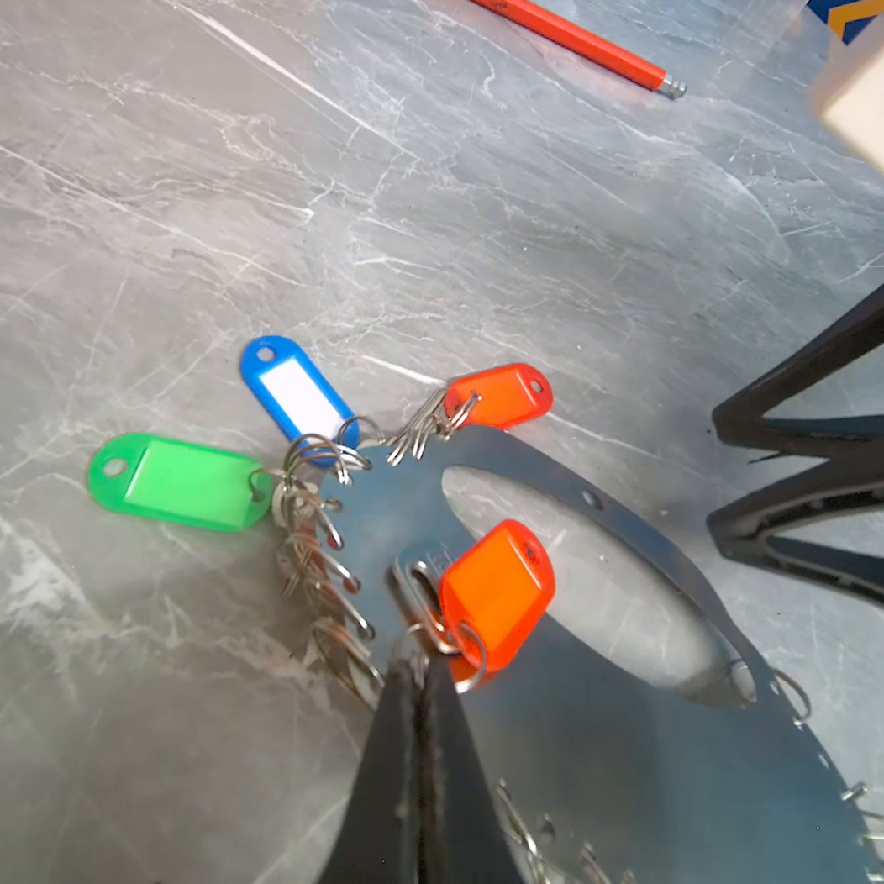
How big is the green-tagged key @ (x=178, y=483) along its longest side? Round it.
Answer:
My estimate is 5 centimetres.
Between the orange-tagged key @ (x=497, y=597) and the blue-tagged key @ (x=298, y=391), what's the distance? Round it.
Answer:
About 9 centimetres, straight-line.
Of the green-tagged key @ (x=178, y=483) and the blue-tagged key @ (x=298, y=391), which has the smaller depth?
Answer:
The green-tagged key is nearer.
